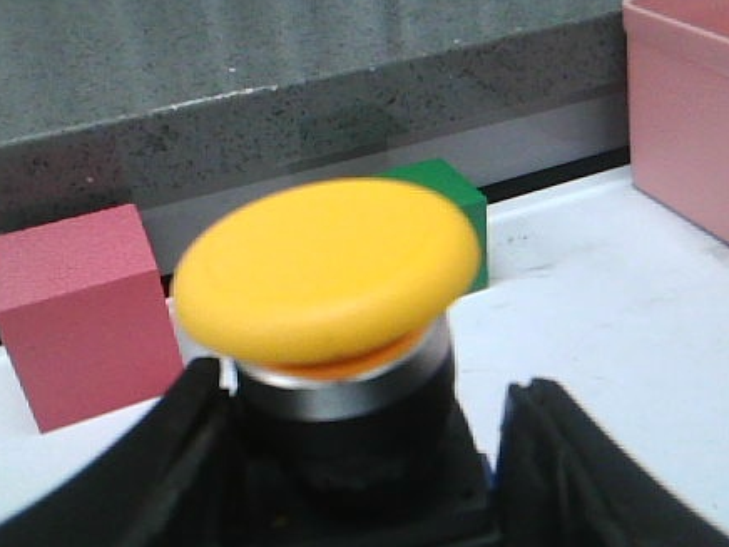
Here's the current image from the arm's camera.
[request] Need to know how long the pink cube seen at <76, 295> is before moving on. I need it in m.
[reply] About 0.081m
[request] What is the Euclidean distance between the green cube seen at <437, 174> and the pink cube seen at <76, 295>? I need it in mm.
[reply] About 168mm
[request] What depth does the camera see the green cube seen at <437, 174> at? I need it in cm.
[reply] About 38.4cm
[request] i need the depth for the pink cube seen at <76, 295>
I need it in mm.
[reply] About 301mm
